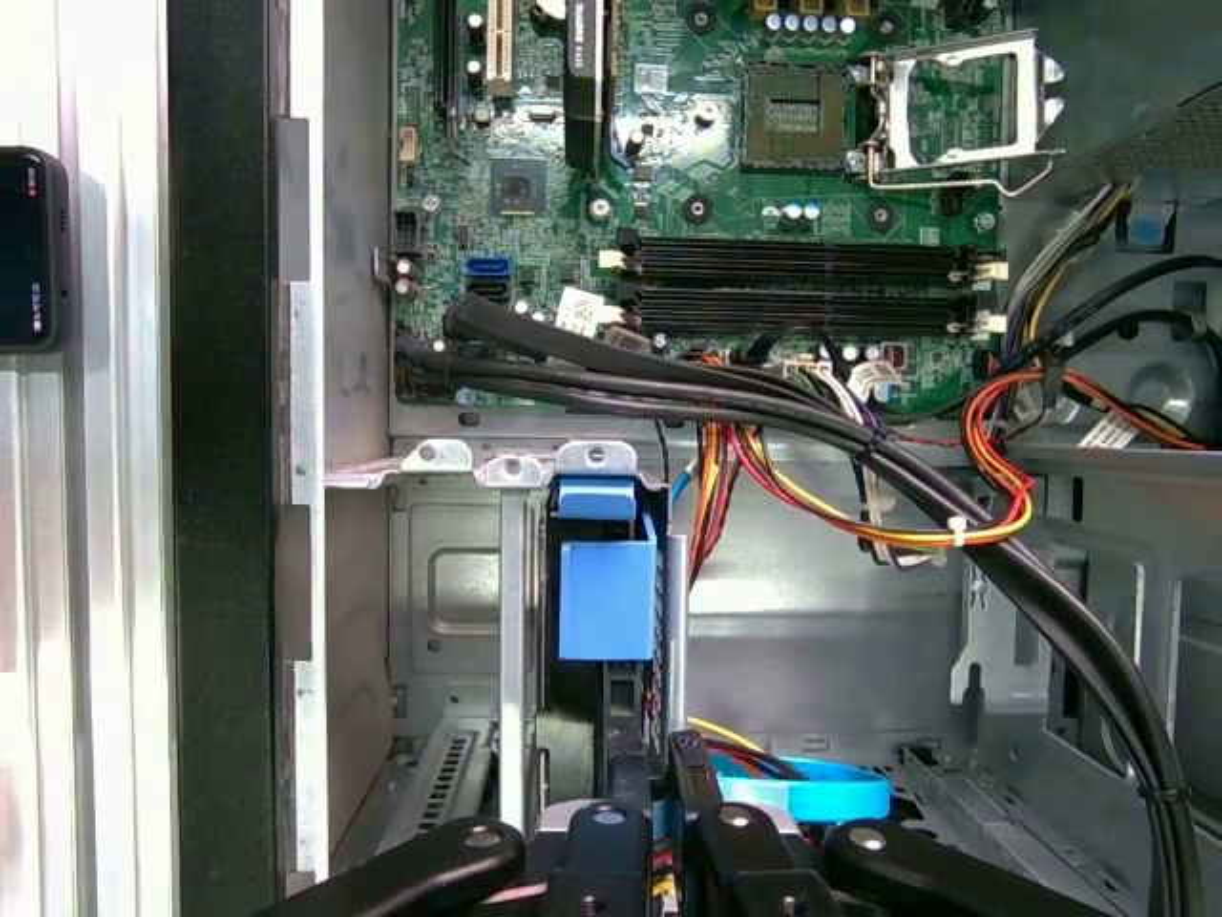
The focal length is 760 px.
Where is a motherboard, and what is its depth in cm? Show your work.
Pixel: (631, 170)
Edges: (395, 197), (996, 207)
Apparent size = √((996 - 395)² + (207 - 197)²) = 601 px
True size ≈ 24.4 cm
Distance from the camera = focal length · true size / apparent size = 760 · 24.4 / 601 = 30.9 cm
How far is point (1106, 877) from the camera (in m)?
0.244
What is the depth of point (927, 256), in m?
0.304
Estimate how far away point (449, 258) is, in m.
0.299
